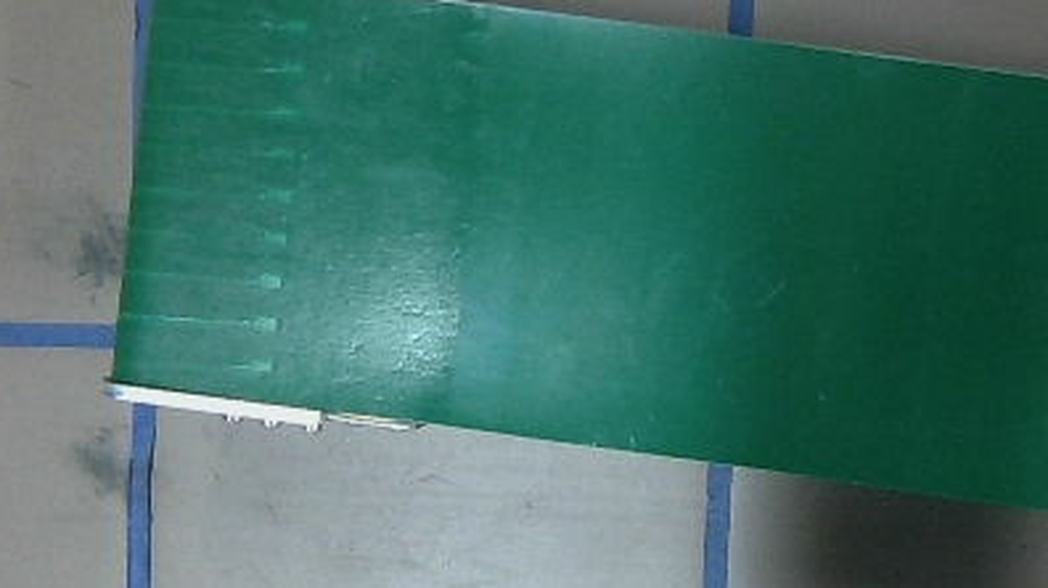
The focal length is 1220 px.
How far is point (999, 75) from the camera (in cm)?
42.4
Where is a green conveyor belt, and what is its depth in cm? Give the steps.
Location: (861, 268)
Edge pixels: (819, 476), (874, 56)
Apparent span = √((874 - 819)² + (476 - 56)²) = 424 px
Physical span ≈ 14.8 cm
Distance = focal length × physical span / apparent span = 1220 × 14.8 / 424 = 42.6 cm
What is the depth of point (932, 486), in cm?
43.2
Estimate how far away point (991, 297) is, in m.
0.43
